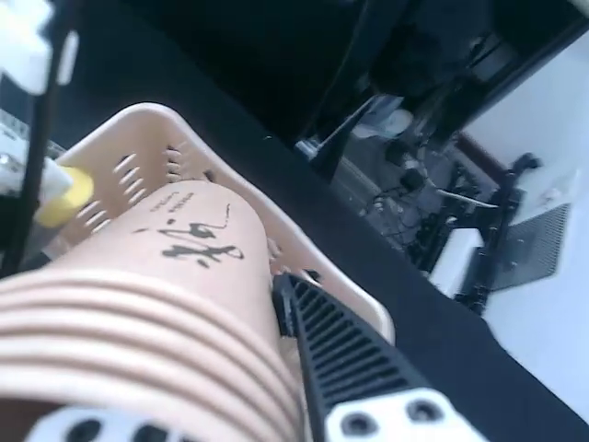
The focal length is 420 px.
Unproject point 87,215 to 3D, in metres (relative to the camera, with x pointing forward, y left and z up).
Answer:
(0.215, 0.103, 0.000)

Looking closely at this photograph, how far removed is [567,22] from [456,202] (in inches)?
17.43

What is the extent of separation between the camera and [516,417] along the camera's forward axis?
0.40 meters

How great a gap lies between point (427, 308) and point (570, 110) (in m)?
0.82

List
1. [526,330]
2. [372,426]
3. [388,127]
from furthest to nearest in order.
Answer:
[388,127]
[526,330]
[372,426]

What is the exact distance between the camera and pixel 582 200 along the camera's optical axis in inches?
33.08

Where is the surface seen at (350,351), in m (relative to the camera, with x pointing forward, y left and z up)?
(0.096, -0.014, -0.031)

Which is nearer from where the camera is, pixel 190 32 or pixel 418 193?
pixel 190 32

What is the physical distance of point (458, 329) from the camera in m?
0.41

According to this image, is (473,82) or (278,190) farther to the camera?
(473,82)

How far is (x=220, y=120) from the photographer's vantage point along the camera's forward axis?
0.39m

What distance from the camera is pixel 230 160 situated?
0.38m

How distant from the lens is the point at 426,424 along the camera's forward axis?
0.07 m

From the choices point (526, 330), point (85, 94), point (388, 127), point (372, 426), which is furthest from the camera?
point (388, 127)

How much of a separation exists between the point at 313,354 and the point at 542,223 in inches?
36.97

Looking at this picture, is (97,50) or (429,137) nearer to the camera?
(97,50)

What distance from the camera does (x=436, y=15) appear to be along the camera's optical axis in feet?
1.42

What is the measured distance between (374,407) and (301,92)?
394mm

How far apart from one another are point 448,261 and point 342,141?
0.41m

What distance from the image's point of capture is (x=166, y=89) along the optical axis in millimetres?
381

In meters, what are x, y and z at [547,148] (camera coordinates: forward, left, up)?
(1.028, -0.633, 0.164)

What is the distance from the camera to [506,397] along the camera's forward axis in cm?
40.8
